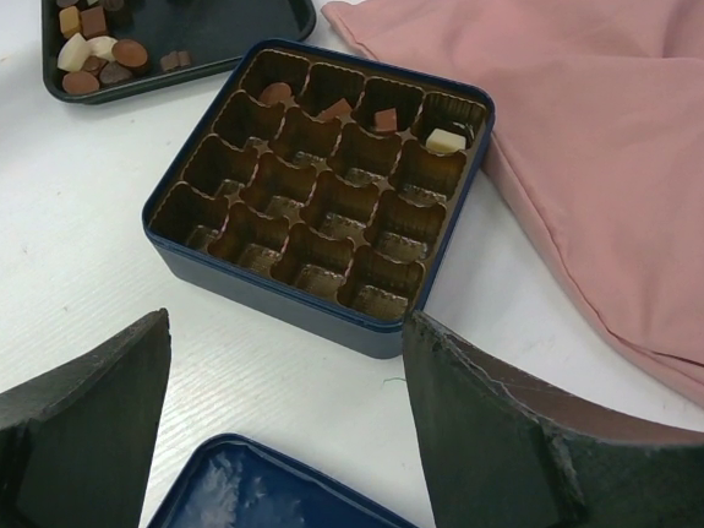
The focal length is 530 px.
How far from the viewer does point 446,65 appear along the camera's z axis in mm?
414

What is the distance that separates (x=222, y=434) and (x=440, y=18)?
0.35 metres

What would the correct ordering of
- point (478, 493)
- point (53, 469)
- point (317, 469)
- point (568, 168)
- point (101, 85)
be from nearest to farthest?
point (53, 469) → point (478, 493) → point (317, 469) → point (568, 168) → point (101, 85)

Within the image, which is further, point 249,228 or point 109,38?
point 109,38

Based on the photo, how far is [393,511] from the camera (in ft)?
0.98

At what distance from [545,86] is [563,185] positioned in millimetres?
78

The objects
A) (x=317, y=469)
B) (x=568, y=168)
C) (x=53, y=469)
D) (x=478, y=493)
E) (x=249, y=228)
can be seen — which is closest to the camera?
(x=53, y=469)

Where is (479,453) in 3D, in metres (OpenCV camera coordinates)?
(0.021, 0.032, 0.092)

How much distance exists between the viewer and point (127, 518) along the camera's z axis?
10.5 cm

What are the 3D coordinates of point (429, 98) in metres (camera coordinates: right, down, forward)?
(0.052, -0.114, 0.371)

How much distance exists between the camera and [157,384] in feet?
0.42

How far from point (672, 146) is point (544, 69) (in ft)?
0.33

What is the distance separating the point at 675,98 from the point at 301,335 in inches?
11.43

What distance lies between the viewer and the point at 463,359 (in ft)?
0.35

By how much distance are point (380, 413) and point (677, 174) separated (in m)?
0.24

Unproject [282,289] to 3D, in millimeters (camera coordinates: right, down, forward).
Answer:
(-40, 15, 300)

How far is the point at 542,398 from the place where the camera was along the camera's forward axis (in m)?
0.09

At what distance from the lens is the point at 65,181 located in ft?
1.31

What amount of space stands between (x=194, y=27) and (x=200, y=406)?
13.68 inches

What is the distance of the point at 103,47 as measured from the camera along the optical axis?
0.45 metres

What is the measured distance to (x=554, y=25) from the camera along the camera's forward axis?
419mm

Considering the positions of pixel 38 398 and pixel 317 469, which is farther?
pixel 317 469

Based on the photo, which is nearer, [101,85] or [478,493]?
[478,493]
